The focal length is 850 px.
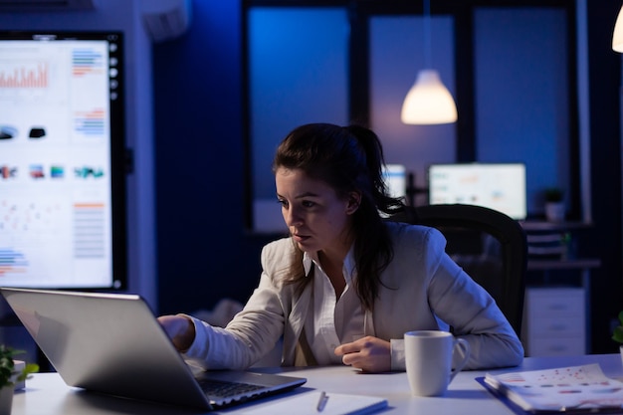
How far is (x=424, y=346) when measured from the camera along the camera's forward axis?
4.39ft

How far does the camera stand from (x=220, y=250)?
5.52 meters

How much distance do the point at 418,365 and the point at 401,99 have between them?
4.61 meters

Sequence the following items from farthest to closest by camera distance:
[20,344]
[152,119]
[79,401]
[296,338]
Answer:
[152,119]
[20,344]
[296,338]
[79,401]

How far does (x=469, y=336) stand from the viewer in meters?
1.62

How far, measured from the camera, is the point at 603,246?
5.69m

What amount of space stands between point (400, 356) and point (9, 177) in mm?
1833

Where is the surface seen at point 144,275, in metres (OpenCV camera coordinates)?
(-0.89, 0.36, 4.50)

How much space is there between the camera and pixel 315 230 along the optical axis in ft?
5.57

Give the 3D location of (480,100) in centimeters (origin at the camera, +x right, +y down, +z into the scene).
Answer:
(116, -74, 580)

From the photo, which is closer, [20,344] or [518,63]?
[20,344]

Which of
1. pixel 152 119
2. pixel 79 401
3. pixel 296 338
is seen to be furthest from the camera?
pixel 152 119

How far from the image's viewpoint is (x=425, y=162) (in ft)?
19.1

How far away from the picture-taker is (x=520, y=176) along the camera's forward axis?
5.46m

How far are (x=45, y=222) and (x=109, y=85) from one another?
52cm

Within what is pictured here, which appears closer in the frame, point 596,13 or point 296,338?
point 296,338

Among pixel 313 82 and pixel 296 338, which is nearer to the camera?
pixel 296 338

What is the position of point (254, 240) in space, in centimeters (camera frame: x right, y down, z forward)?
(-38, 22, 555)

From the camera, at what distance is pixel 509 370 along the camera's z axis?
1.56m

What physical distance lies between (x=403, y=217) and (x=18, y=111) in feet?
5.08

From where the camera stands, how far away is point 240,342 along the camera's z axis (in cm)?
167

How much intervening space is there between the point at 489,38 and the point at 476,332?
446cm

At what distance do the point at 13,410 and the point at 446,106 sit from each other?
4256mm
